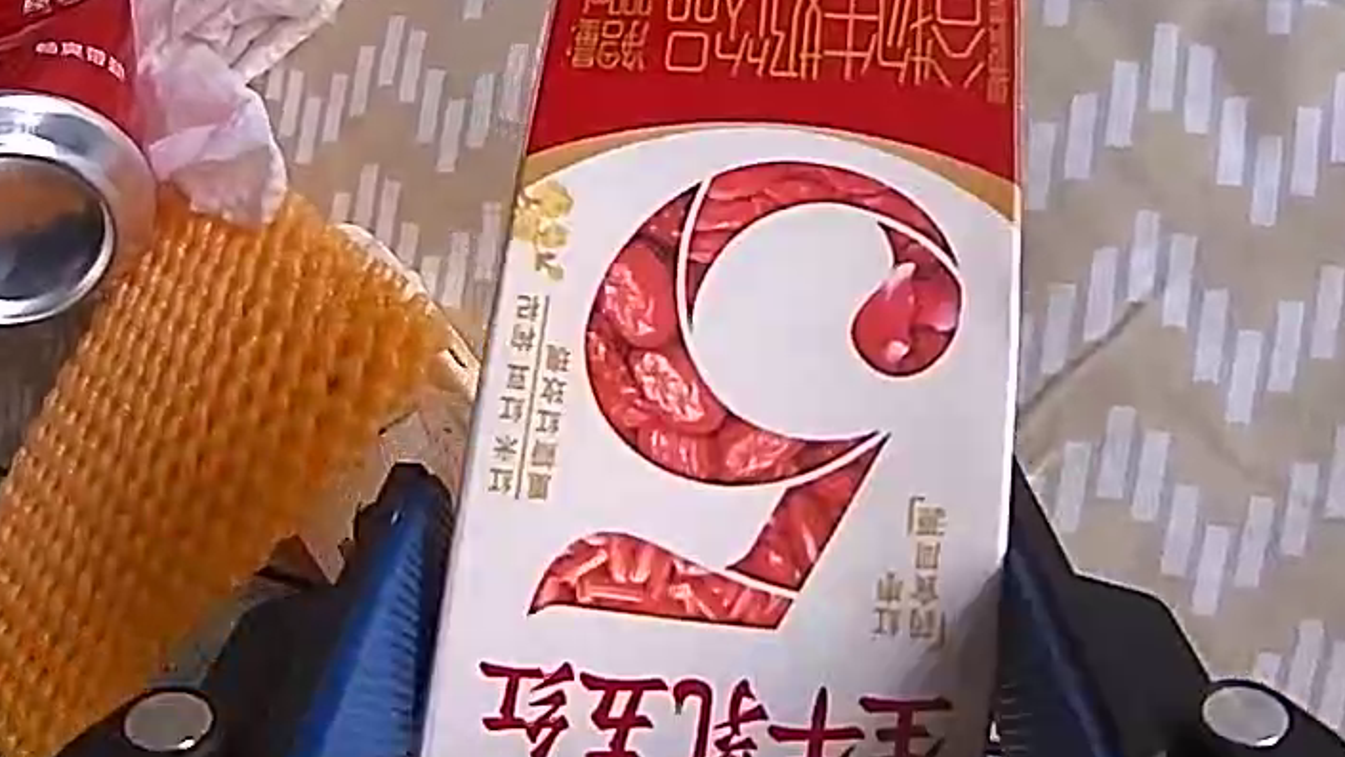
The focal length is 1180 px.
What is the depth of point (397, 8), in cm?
27.1
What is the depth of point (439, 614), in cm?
10.7
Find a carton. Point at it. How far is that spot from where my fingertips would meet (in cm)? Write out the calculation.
Where the fingertips would meet: pixel (695, 532), depth ≈ 12.9 cm
Carton: pixel (712, 660), depth ≈ 10.0 cm
Ahead = object depth − fingertip depth = 10.0 − 12.9 = -2.9 cm
Right of the fingertips ≈ 0.1 cm
Down from the fingertips ≈ 0.4 cm
Straight-line distance = √(ahead² + right² + down²) = √((-2.9)² + 0.1² + 0.4²) = 2.9 cm
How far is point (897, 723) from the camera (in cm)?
9.7
